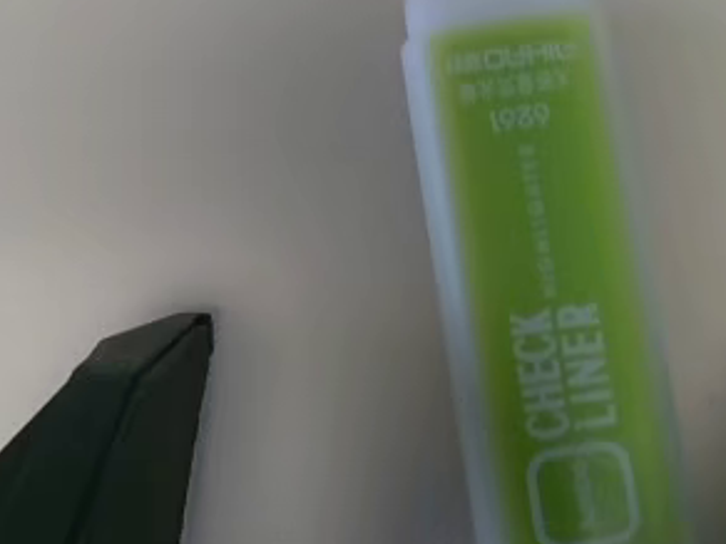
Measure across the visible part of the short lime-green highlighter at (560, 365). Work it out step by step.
True size ≈ 2.2 cm
Edge pixels: (451, 382), (660, 351)
Apparent size = √((660 - 451)² + (382 - 351)²) = 211 px
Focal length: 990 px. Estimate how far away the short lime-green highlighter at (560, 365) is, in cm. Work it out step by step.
Depth = focal length · true size / apparent size = 990 · 2.2 / 211 = 10.3 cm
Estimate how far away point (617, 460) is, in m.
0.102
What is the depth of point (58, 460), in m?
0.086
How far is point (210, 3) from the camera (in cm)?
11.9
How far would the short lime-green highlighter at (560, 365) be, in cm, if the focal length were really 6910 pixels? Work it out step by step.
Depth = focal length · true size / apparent size = 6910 · 2.2 / 211 = 72.0 cm
